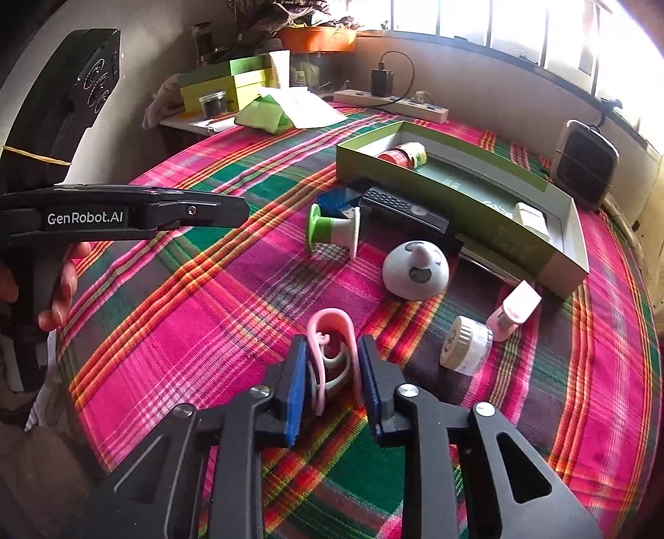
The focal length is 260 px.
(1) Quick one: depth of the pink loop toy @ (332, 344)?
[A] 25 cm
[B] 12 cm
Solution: B
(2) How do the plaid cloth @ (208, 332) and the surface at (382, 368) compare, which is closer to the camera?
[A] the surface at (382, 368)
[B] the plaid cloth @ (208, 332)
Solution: A
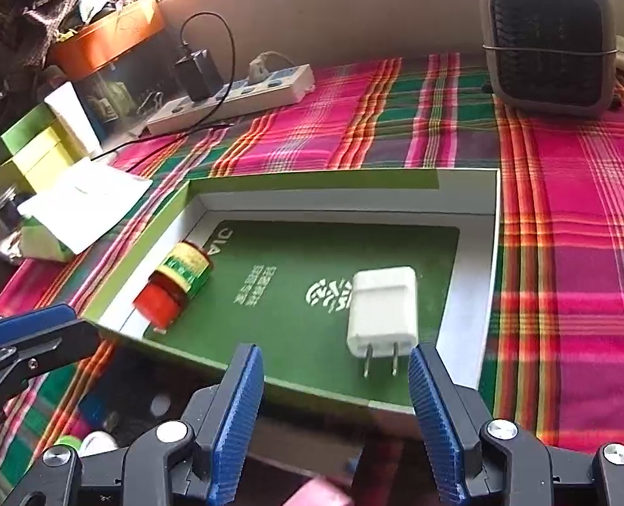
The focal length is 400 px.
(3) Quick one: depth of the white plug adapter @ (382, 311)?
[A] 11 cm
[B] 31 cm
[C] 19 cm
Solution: C
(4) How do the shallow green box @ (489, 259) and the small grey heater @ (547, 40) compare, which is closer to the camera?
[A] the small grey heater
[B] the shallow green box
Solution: B
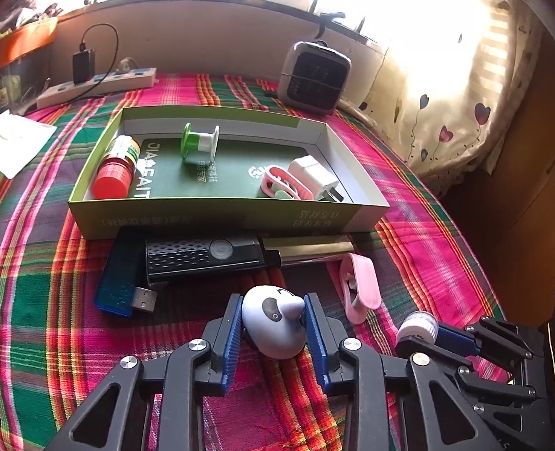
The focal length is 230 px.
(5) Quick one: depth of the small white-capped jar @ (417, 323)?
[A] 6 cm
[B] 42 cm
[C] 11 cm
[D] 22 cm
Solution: C
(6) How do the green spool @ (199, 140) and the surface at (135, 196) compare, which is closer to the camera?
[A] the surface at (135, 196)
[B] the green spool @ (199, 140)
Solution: A
